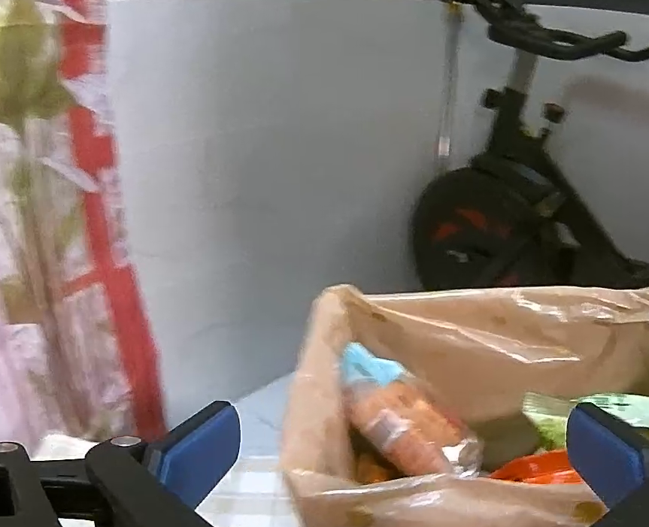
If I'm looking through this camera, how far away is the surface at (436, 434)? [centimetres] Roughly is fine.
Approximately 31cm.
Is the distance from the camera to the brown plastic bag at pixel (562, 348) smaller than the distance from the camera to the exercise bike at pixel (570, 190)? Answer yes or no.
yes
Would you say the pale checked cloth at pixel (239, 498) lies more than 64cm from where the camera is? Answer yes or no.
no
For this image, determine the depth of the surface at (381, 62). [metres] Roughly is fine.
The depth is 1.45m.
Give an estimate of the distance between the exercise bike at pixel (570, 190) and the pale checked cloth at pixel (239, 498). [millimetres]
Close to 1063mm.
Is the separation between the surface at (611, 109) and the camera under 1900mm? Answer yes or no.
yes
